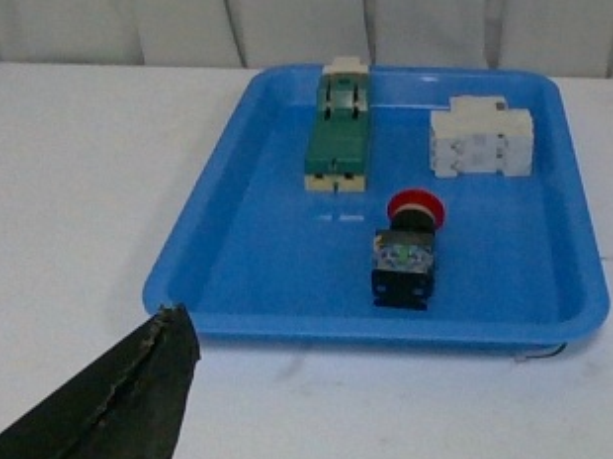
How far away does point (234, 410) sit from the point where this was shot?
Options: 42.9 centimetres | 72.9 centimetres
42.9 centimetres
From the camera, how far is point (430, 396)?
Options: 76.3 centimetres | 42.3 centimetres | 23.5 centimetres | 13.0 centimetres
42.3 centimetres
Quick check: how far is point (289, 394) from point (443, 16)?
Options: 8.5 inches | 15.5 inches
15.5 inches
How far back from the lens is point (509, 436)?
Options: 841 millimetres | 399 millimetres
399 millimetres
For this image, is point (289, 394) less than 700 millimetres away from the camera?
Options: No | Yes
Yes
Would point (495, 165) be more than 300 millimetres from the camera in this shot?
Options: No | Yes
Yes
